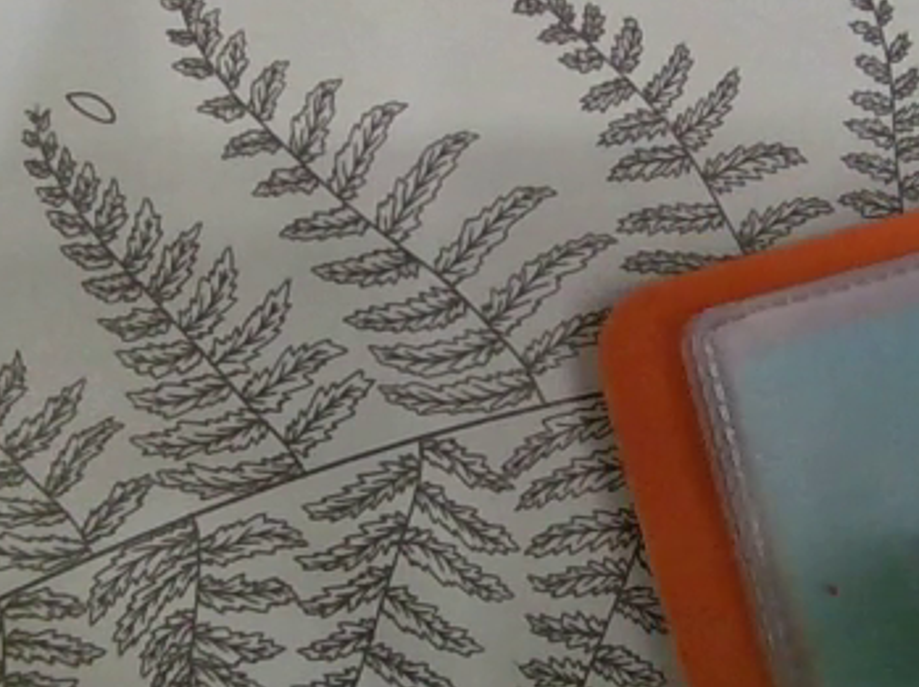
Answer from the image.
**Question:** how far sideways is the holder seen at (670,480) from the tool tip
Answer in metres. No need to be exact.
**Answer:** 0.02 to the right

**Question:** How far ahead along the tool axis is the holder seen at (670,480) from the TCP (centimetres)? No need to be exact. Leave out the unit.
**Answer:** 1

